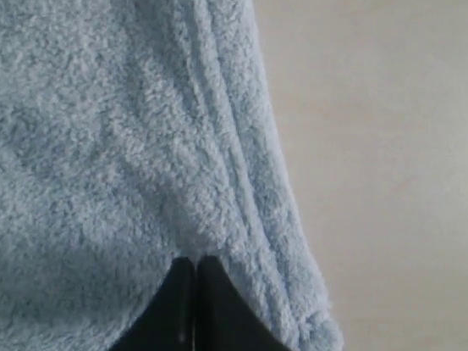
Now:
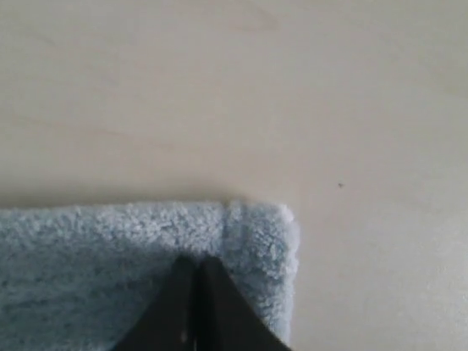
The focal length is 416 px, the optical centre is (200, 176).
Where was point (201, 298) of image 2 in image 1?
on the gripper
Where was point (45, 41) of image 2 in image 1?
out of view
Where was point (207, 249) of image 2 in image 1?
moved
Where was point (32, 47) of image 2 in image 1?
out of view
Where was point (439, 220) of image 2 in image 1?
out of view
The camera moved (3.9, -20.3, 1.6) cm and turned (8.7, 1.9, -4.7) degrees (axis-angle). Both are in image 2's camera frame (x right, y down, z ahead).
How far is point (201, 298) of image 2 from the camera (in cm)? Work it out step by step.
Match in image 1: it moves with the camera, so can't triangulate
Depth ≈ 9.7 cm
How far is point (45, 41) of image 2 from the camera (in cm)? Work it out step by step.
Match in image 1: out of view, so can't triangulate
Depth ≈ 10.9 cm
